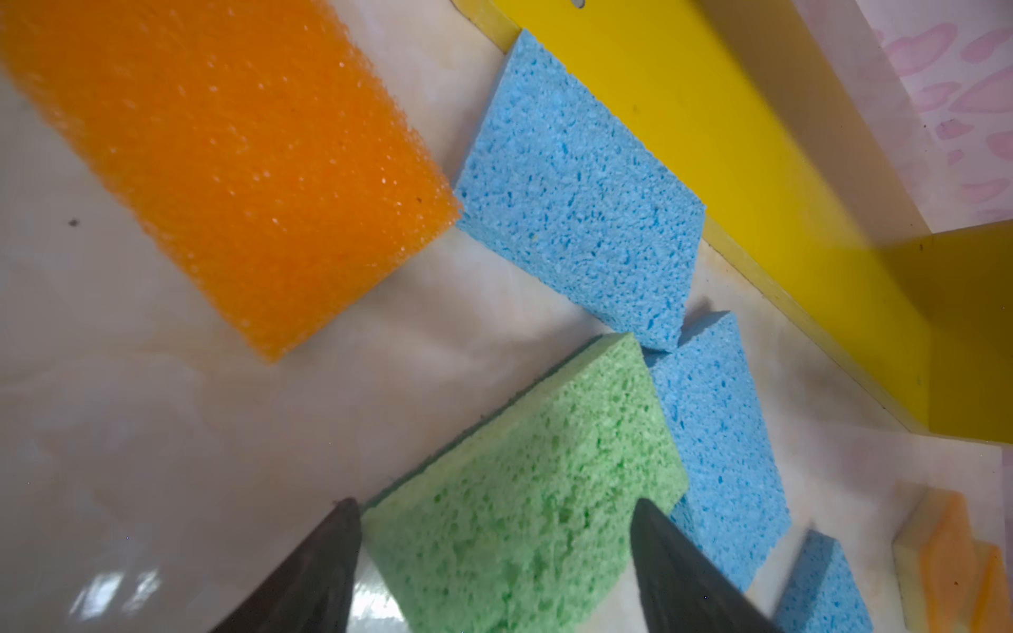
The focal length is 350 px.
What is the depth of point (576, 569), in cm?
11.8
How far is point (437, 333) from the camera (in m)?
0.125
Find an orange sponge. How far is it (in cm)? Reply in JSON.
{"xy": [223, 106], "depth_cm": 8.6}
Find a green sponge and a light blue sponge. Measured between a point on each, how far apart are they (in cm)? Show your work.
Green sponge: pixel (497, 539), depth: about 10.7 cm
Light blue sponge: pixel (733, 517), depth: about 17.5 cm
Offset across the image: about 12.2 cm
Depth offset = 17.5 - 10.7 = 6.8 cm
Distance = sqrt(offset across the image^2 + depth offset^2) = sqrt(12.2^2 + 6.8^2) = 14.0 cm
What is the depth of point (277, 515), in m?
0.100
